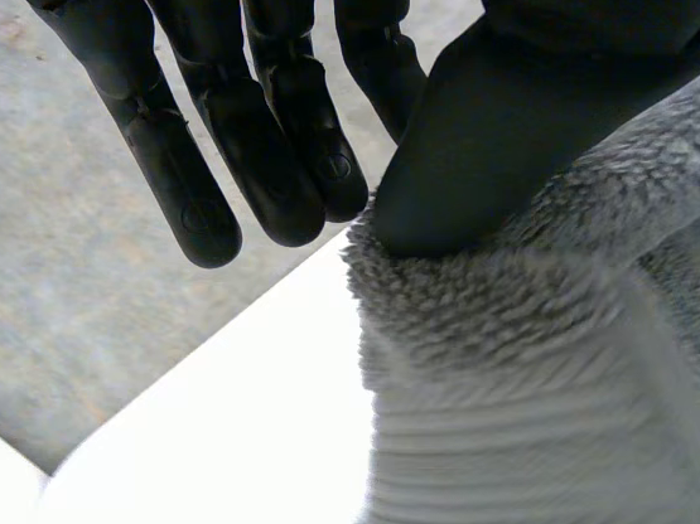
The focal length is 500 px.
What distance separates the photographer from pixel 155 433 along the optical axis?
0.512m

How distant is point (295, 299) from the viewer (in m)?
0.581

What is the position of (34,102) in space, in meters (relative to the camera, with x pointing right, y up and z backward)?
(-0.347, 0.176, -0.537)

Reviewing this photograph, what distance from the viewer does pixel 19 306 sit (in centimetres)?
57.2

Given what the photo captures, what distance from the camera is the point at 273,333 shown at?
0.537 meters

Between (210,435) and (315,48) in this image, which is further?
(315,48)

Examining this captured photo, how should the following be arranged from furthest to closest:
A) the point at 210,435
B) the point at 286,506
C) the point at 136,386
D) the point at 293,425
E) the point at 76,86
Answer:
1. the point at 136,386
2. the point at 76,86
3. the point at 210,435
4. the point at 293,425
5. the point at 286,506

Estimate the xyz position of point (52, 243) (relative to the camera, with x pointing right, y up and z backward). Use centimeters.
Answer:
(-34.5, 2.1, -57.0)

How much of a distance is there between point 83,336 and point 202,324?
140mm

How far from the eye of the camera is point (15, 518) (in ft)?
1.691

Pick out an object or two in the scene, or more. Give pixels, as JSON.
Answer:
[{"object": "towel", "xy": [539, 373]}]

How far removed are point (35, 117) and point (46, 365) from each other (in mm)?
291

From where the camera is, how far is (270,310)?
1.966ft

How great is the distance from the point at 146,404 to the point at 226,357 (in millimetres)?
124

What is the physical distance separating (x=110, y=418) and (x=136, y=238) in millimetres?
235

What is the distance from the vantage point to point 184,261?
24.61 inches

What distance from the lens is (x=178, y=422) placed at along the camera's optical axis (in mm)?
501

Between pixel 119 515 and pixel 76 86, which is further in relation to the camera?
pixel 76 86
